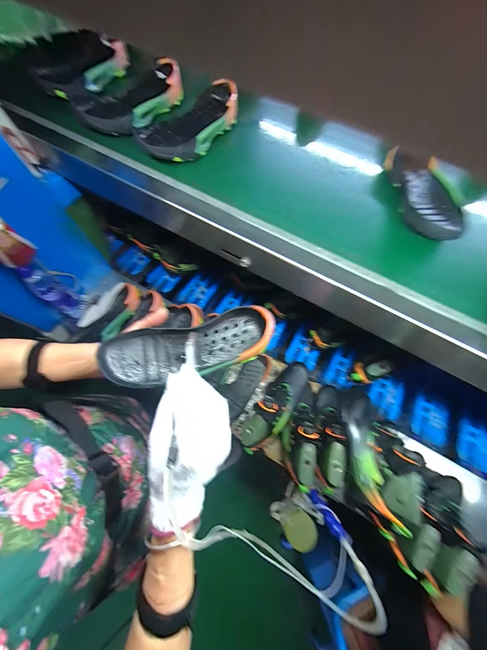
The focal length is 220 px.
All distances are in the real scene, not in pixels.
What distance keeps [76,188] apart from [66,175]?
0.04m

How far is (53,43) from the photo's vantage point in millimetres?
457

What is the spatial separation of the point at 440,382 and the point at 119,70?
4.011ft

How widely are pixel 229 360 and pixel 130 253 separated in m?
0.73

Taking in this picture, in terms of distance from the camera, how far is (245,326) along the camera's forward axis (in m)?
0.35

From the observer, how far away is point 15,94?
0.47 m

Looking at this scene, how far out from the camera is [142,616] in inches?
9.37

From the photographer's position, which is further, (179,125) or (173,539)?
(179,125)

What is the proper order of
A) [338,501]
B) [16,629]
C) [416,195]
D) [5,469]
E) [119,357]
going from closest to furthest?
[16,629] < [5,469] < [119,357] < [416,195] < [338,501]

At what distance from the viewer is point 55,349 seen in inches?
13.88

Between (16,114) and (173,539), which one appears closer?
(173,539)

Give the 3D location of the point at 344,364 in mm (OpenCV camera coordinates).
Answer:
(323, 125, 719)

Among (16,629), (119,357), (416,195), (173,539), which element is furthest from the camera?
(416,195)

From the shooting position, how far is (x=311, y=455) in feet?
1.60

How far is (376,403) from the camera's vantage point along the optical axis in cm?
69.2

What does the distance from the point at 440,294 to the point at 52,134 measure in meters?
0.87

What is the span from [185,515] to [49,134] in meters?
0.74

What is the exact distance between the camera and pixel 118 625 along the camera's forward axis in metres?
0.39

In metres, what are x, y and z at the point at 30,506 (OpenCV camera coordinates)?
(-0.181, 0.154, 0.190)

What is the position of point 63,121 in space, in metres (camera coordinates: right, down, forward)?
(-0.373, -0.420, 0.456)

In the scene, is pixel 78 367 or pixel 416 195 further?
pixel 416 195

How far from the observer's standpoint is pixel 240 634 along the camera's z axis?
122.8 cm

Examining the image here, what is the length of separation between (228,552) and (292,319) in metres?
1.62
